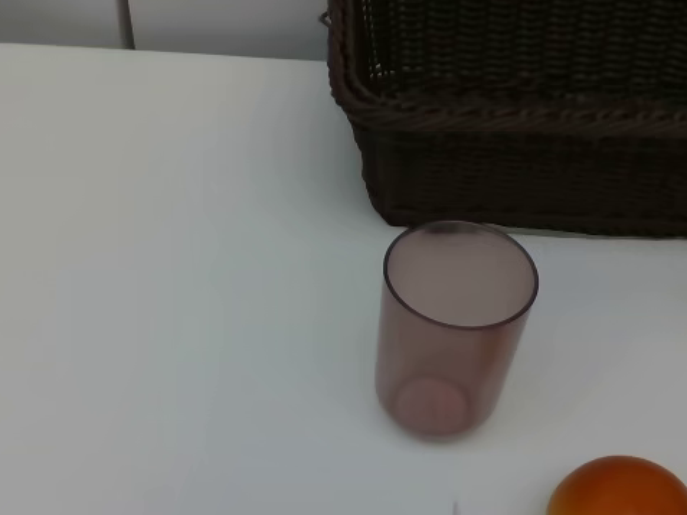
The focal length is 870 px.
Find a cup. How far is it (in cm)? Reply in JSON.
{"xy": [458, 295], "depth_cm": 44.0}
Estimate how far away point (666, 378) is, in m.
0.494
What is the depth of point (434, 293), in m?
0.441
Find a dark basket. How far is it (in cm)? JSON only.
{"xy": [607, 114], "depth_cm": 47.0}
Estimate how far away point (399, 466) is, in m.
0.448
